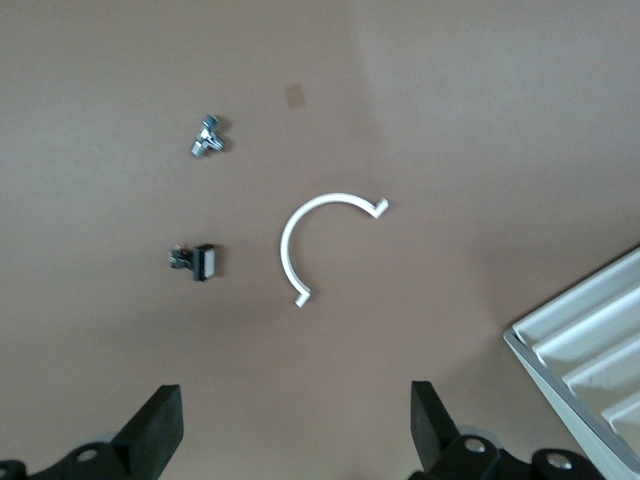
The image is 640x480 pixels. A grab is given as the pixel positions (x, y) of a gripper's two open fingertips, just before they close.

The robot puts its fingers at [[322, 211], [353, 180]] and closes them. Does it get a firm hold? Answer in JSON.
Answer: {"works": false, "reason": "slips"}

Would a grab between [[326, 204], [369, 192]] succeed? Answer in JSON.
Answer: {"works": false, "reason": "slips"}

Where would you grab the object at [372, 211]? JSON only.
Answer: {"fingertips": [[288, 209], [305, 223]]}

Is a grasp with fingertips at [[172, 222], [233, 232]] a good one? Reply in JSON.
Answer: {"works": false, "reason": "misses"}

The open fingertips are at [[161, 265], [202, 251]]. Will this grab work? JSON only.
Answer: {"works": false, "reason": "finger_hits_object"}

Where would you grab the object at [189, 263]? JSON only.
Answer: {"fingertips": [[199, 237], [200, 283]]}

